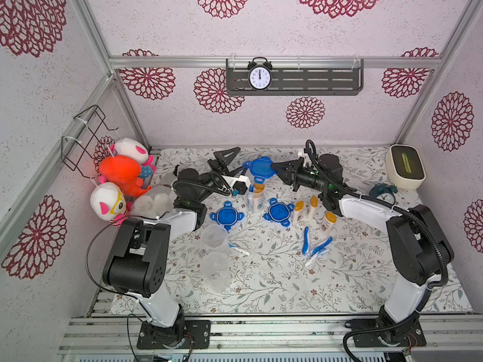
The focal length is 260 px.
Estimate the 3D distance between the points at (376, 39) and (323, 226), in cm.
67.2
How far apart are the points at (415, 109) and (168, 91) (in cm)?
101.6
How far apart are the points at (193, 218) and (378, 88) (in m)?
0.87
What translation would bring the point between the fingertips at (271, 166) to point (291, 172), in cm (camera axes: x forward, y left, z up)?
-8.0, -5.4, -2.1
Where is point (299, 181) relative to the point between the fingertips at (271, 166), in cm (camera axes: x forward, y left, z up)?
-6.2, -8.0, -4.6
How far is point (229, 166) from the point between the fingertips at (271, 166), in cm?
15.3
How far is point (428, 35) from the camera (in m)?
0.90
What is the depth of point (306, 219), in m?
1.00
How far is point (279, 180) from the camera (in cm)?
112.3
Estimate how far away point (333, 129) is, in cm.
122.7
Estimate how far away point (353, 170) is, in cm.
115.8
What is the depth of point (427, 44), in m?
0.92
